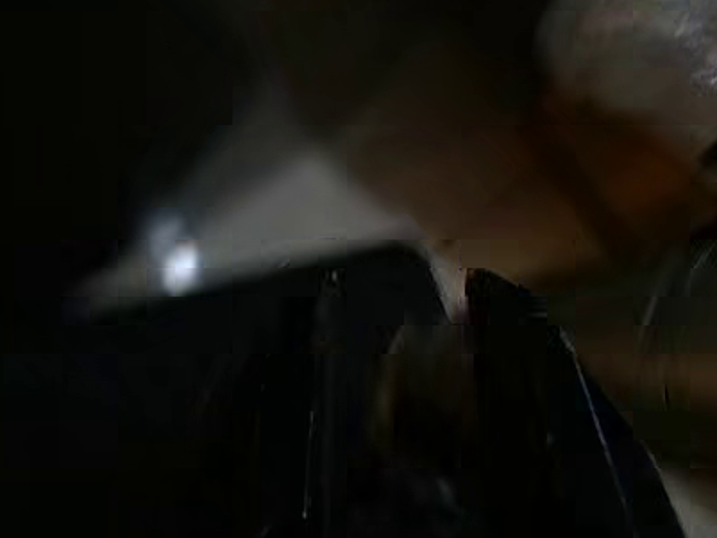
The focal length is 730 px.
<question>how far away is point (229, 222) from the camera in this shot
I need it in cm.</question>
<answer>79.8 centimetres</answer>
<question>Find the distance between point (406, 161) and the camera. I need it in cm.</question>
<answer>86.8 centimetres</answer>
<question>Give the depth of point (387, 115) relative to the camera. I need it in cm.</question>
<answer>88.2 centimetres</answer>
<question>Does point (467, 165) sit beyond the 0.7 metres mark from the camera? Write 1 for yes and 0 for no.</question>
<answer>1</answer>
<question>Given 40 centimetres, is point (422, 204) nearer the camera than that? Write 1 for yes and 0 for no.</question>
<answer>0</answer>
